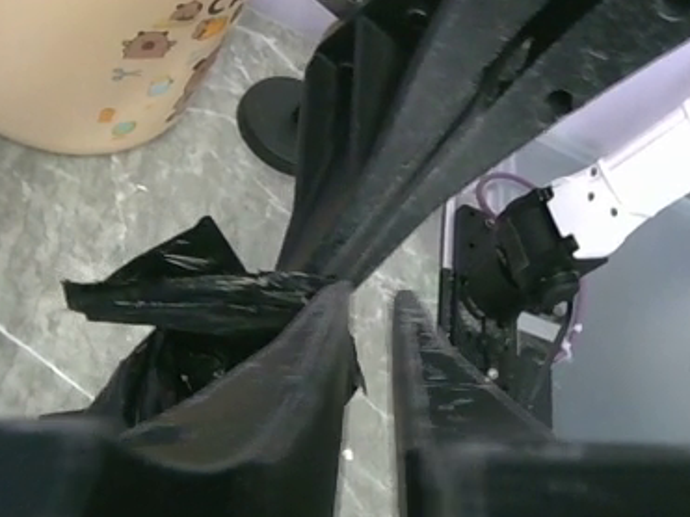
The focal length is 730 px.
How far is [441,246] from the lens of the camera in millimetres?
714

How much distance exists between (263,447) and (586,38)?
11.6cm

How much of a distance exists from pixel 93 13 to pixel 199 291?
0.344 m

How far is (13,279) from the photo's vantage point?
1.688ft

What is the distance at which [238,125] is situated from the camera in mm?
668

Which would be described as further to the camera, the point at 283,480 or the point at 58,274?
the point at 58,274

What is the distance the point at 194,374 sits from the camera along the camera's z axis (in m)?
0.169

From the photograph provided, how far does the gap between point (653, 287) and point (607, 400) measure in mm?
196

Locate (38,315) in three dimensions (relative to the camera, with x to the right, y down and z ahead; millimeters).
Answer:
(-207, 38, 511)

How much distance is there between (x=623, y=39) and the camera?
0.148 metres

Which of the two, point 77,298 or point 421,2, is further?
point 421,2

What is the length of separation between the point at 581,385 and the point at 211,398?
2.201ft

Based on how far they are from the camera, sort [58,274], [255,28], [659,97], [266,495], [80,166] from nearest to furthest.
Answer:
[266,495]
[58,274]
[80,166]
[255,28]
[659,97]

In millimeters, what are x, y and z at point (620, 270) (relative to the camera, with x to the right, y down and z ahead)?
(318, 14, 821)

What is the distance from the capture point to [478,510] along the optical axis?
33 mm

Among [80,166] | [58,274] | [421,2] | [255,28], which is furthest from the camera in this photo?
[255,28]

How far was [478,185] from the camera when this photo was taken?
77.3cm

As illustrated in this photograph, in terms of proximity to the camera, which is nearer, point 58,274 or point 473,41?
point 473,41

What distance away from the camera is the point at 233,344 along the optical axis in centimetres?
15.6

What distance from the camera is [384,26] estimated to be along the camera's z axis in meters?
0.184

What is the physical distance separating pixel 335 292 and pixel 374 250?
0.097ft

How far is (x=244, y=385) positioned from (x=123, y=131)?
1.625 feet

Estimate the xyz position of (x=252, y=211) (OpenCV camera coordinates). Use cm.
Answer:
(-7.9, -4.1, 63.0)
